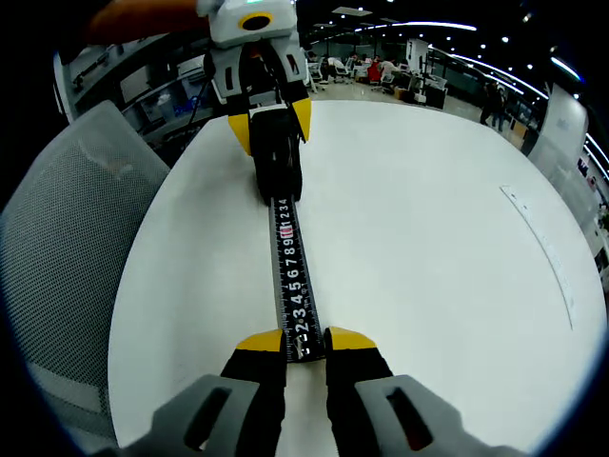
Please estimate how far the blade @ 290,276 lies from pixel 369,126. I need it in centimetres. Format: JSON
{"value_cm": 35.1}
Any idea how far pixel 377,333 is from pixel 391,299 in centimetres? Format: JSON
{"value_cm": 2.9}
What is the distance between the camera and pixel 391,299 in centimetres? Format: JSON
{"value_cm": 13.8}
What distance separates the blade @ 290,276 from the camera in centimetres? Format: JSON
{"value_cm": 14.1}
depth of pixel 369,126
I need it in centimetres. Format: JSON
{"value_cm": 34.8}
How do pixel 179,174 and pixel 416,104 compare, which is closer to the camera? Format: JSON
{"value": "pixel 179,174"}
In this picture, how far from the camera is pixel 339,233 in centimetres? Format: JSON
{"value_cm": 17.9}
